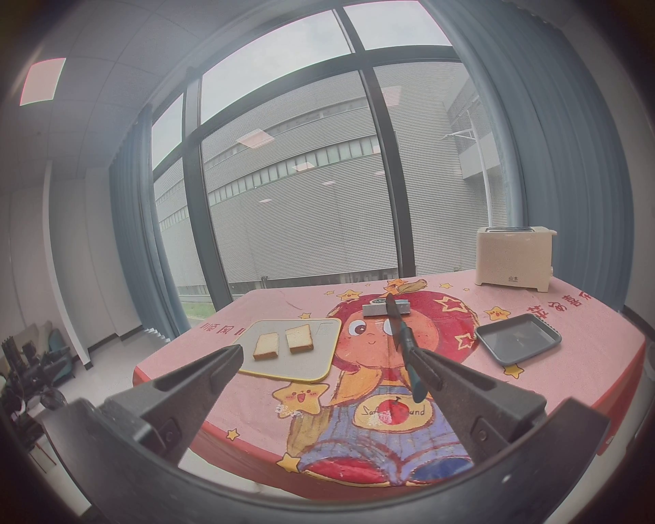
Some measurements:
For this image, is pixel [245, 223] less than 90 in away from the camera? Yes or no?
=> Yes
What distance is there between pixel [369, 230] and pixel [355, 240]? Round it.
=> My estimate is 10 cm.
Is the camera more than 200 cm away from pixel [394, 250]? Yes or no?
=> No
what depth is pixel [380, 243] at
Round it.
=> About 102 cm from the camera.
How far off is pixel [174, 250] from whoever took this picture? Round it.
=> It's 152 cm away.
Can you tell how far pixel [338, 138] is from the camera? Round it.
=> It's 92 cm away.
